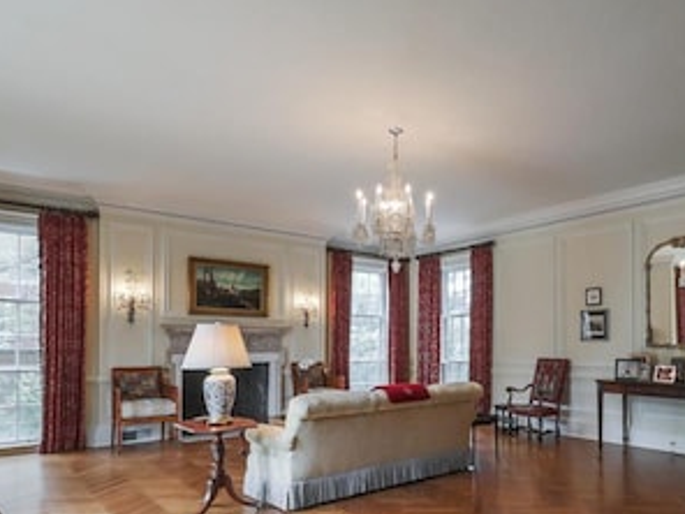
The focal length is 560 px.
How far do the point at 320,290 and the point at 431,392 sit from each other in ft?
13.3

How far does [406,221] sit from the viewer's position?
165 inches

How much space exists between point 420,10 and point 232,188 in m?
3.94

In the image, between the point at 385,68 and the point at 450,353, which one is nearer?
the point at 385,68

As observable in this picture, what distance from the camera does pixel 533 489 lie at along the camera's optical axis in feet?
12.9

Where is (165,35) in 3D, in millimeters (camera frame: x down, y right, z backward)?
(-1116, -824, -3421)

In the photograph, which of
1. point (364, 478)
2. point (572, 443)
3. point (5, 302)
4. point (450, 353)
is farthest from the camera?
point (450, 353)

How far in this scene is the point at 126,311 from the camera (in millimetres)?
7141

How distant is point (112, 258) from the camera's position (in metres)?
7.19

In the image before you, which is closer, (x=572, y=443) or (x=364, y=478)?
(x=364, y=478)

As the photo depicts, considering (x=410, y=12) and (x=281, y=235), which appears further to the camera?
(x=281, y=235)

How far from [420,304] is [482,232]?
1654 mm

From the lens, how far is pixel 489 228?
7334 mm

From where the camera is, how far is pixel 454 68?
131 inches

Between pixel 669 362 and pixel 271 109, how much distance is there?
432 cm

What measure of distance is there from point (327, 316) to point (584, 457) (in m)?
4.42

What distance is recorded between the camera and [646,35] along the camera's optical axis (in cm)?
275

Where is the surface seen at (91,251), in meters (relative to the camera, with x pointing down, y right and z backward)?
(0.02, -2.54, -7.09)

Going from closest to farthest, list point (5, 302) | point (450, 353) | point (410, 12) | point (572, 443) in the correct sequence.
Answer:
point (410, 12)
point (572, 443)
point (5, 302)
point (450, 353)

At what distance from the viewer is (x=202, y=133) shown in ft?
16.0

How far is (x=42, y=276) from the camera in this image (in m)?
6.77

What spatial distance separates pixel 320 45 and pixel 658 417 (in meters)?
4.66

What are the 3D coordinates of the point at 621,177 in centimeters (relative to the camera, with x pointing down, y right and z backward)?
(-79, 273, -502)
